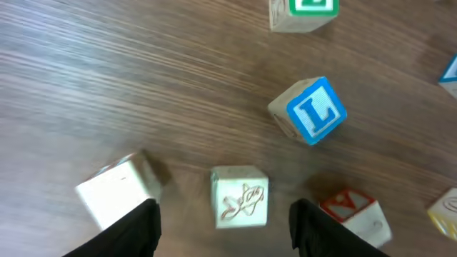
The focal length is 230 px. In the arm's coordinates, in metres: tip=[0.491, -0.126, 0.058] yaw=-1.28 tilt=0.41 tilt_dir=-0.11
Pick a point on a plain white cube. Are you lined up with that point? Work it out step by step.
Plain white cube: at (117, 192)
Spot straight below the gripper: (216, 183)
Offset right in the picture ~ -0.052 m
Offset up in the picture ~ -0.003 m
Picture right, in the arm's axes = (cos(yaw), sin(yaw)) = (cos(-1.28), sin(-1.28)) = (0.287, -0.958)
Picture up, in the arm's axes = (-sin(yaw), cos(yaw)) = (0.958, 0.287)
Move = offset right * picture right + offset up * picture up = -0.052 * (0.287, -0.958) + (-0.003) * (0.958, 0.287) = (-0.018, 0.049) m
Goal = tip + move = (0.491, -0.126) + (-0.018, 0.049) = (0.473, -0.077) m
Length of the move = sqrt((-0.018)**2 + 0.049**2) = 0.052 m
Lined up (within 0.02 m)? 0.052 >= 0.02, so no
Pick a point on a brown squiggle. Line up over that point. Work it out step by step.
Brown squiggle: at (240, 200)
Spot straight below the gripper: (216, 183)
Offset right in the picture ~ 0.015 m
Offset up in the picture ~ -0.011 m
Picture right, in the arm's axes = (cos(yaw), sin(yaw)) = (cos(-1.28), sin(-1.28)) = (0.287, -0.958)
Picture up, in the arm's axes = (-sin(yaw), cos(yaw)) = (0.958, 0.287)
Move = offset right * picture right + offset up * picture up = 0.015 * (0.287, -0.958) + (-0.011) * (0.958, 0.287) = (-0.006, -0.018) m
Goal = tip + move = (0.491, -0.126) + (-0.006, -0.018) = (0.485, -0.144) m
Length of the move = sqrt((-0.006)**2 + (-0.018)**2) = 0.019 m
Lined up before the move (within 0.02 m)? 0.019 < 0.02, so yes
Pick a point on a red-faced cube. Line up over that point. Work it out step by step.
Red-faced cube: at (354, 213)
Spot straight below the gripper: (216, 183)
Offset right in the picture ~ 0.090 m
Offset up in the picture ~ -0.024 m
Picture right, in the arm's axes = (cos(yaw), sin(yaw)) = (cos(-1.28), sin(-1.28)) = (0.287, -0.958)
Picture up, in the arm's axes = (-sin(yaw), cos(yaw)) = (0.958, 0.287)
Move = offset right * picture right + offset up * picture up = 0.090 * (0.287, -0.958) + (-0.024) * (0.958, 0.287) = (0.003, -0.093) m
Goal = tip + move = (0.491, -0.126) + (0.003, -0.093) = (0.494, -0.219) m
Length of the move = sqrt(0.003**2 + (-0.093)**2) = 0.093 m
Lined up before the move (within 0.02 m)? 0.093 >= 0.02, so no
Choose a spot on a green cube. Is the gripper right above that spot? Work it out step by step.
Green cube: at (303, 11)
Spot straight below the gripper: (216, 183)
Offset right in the picture ~ 0.048 m
Offset up in the picture ~ 0.097 m
Picture right, in the arm's axes = (cos(yaw), sin(yaw)) = (cos(-1.28), sin(-1.28)) = (0.287, -0.958)
Picture up, in the arm's axes = (-sin(yaw), cos(yaw)) = (0.958, 0.287)
Move = offset right * picture right + offset up * picture up = 0.048 * (0.287, -0.958) + 0.097 * (0.958, 0.287) = (0.107, -0.018) m
Goal = tip + move = (0.491, -0.126) + (0.107, -0.018) = (0.598, -0.144) m
Length of the move = sqrt(0.107**2 + (-0.018)**2) = 0.109 m
Lined up (within 0.02 m)? 0.109 >= 0.02, so no
